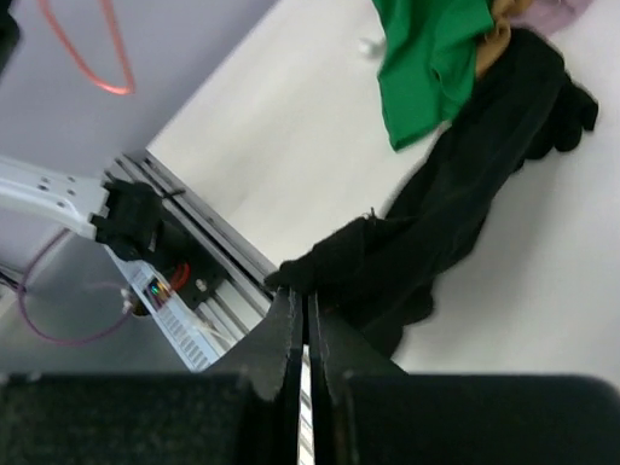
How far off is the spot at pixel (271, 190) from whoever took this picture, in centimetres?

It's about 66.4 centimeters away.

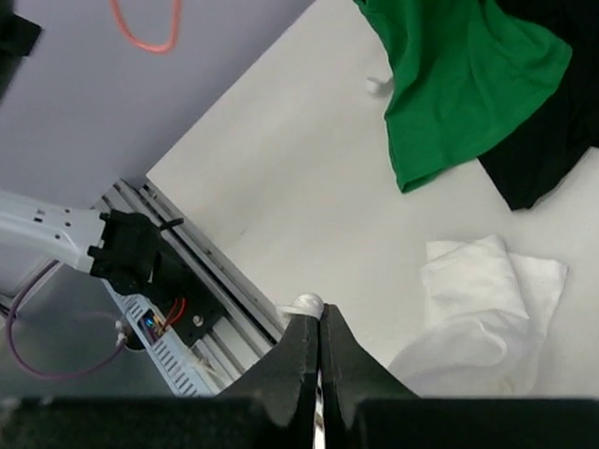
How far off is the spot at pixel (362, 166) from whoever took this picture, in centimetres?

It's about 64.4 centimeters away.

